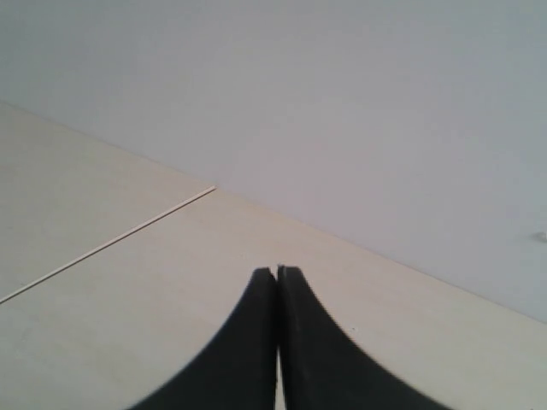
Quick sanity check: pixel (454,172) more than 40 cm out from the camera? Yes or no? yes
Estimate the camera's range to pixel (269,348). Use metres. 0.078 m
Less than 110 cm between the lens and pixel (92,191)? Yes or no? yes
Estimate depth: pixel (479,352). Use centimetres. 52.5 cm
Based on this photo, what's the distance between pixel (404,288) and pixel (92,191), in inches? 19.7 in
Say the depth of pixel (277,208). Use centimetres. 74.2 cm
